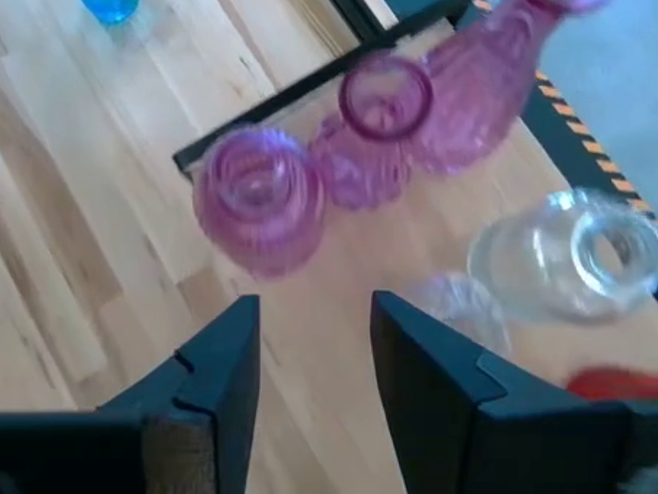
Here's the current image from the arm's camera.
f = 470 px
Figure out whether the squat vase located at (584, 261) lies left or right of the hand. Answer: right
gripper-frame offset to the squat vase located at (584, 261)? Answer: 11.6 cm to the right, then 2.2 cm down, then 7.8 cm forward
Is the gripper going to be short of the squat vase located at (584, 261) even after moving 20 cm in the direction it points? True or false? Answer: false
